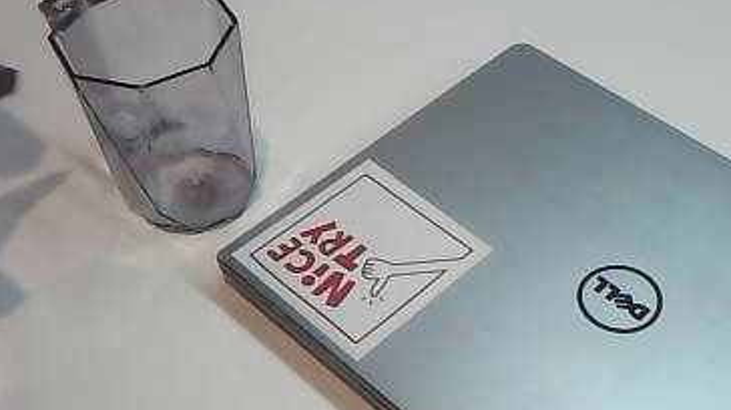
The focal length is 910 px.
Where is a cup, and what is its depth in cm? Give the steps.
Pixel: (163, 99)
Edges: (92, 130), (241, 59)
Span in pixels = √((241 - 92)² + (130 - 59)²) = 165 px
Actual span ≈ 7.4 cm
Depth = focal length · actual span / span in pixels = 910 · 7.4 / 165 = 40.8 cm
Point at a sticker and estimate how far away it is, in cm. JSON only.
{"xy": [358, 258], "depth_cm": 44.2}
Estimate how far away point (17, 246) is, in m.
0.469
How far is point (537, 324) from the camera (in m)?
0.420
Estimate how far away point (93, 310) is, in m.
0.446
